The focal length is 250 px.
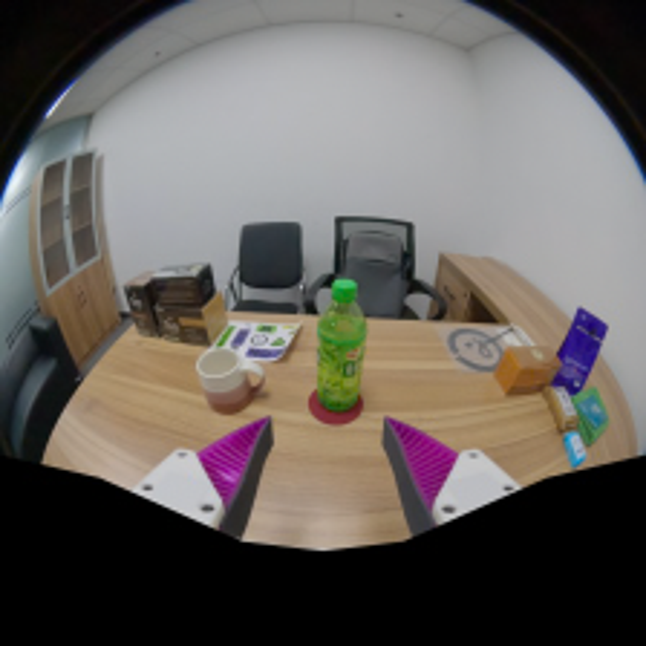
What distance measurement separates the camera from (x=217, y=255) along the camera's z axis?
1.66 metres

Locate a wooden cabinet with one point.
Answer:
(76, 246)

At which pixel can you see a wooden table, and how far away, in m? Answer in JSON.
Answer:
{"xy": [145, 428], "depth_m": 0.314}

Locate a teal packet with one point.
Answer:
(578, 425)

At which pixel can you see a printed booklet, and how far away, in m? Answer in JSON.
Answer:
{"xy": [258, 338], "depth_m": 0.546}

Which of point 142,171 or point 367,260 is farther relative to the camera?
point 142,171

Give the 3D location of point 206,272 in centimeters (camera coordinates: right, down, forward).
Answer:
(-24.4, -10.1, 47.2)

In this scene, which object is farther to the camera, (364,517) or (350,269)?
(350,269)

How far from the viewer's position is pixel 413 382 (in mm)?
435

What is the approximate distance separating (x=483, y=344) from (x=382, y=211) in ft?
3.92

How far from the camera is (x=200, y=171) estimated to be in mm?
1339

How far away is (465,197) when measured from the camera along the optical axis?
1.33 metres

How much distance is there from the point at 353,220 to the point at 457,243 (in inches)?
32.06

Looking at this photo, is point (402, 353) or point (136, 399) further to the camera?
point (402, 353)

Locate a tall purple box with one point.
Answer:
(583, 350)

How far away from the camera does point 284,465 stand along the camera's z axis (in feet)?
0.97

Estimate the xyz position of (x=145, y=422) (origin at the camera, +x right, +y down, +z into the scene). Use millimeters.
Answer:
(-308, 174, 324)

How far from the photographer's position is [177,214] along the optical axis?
149.8 centimetres

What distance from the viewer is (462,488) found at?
0.06 m

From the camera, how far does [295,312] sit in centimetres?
134.2

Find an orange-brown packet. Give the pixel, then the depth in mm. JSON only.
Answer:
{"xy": [523, 364], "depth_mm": 346}

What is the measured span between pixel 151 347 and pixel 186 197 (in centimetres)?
144.4

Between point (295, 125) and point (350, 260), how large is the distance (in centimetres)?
98.0
